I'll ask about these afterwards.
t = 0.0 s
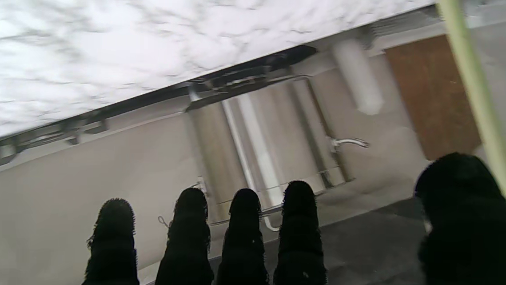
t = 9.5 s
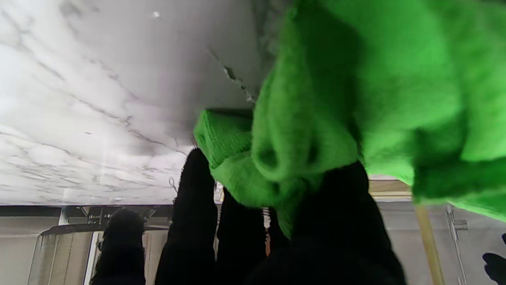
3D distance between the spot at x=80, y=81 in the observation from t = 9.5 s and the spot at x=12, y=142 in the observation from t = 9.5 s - 9.2 cm
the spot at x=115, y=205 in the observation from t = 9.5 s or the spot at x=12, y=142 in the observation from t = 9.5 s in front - the spot at x=12, y=142 in the observation from t = 9.5 s
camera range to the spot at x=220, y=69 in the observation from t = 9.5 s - 7.9 cm
